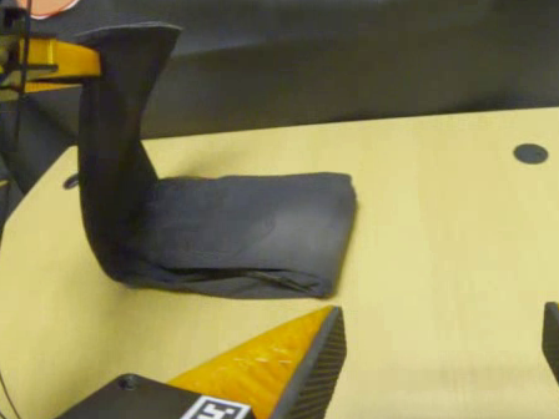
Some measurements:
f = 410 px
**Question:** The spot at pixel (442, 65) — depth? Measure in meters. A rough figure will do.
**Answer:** 0.58 m

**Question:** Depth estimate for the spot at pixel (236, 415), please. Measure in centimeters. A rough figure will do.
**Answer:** 9 cm

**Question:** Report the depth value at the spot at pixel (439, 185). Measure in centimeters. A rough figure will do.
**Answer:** 52 cm

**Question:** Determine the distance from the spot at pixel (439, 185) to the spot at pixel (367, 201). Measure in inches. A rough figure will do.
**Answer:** 4 in

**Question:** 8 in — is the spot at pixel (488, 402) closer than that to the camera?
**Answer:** No

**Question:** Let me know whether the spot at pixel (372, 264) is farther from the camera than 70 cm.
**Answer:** No

